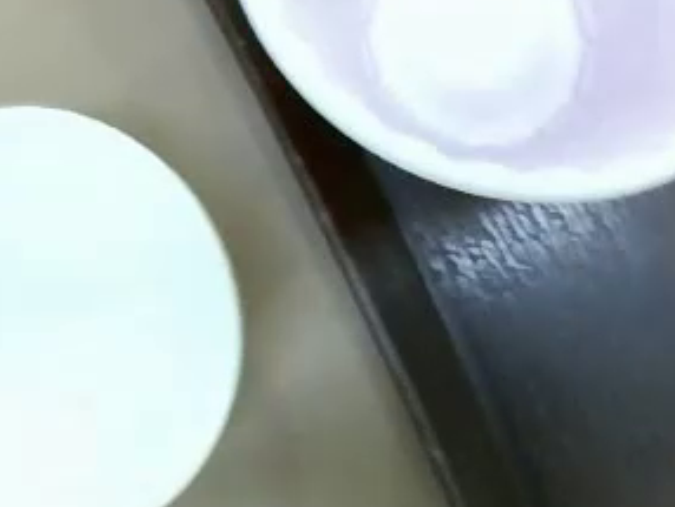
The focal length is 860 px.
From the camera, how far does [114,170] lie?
0.659ft

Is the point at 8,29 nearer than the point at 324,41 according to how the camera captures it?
No

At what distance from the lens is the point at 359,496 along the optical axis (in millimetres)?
245

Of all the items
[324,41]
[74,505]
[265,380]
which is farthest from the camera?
[265,380]

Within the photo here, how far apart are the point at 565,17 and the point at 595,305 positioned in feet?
0.27

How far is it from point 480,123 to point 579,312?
6.0 cm

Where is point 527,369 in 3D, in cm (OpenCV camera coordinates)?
(5.5, 3.2, 23.9)

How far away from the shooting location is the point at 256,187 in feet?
0.80

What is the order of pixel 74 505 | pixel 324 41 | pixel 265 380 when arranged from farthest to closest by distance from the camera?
pixel 265 380 > pixel 74 505 > pixel 324 41

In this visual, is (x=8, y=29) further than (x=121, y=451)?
Yes

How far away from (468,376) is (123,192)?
0.11 meters

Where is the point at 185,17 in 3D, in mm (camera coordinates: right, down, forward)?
(-43, -71, 245)

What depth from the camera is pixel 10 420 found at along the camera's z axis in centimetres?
20.2

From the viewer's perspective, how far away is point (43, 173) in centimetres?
20.1

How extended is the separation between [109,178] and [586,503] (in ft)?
0.53

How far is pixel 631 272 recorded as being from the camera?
0.24m

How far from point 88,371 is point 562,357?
13.1 cm

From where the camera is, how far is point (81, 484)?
200 mm

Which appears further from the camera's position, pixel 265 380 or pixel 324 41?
pixel 265 380

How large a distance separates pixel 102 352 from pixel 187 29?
10.1cm

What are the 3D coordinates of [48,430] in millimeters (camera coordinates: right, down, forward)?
(-72, 44, 202)

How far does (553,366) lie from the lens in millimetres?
239

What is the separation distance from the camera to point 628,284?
0.779 feet
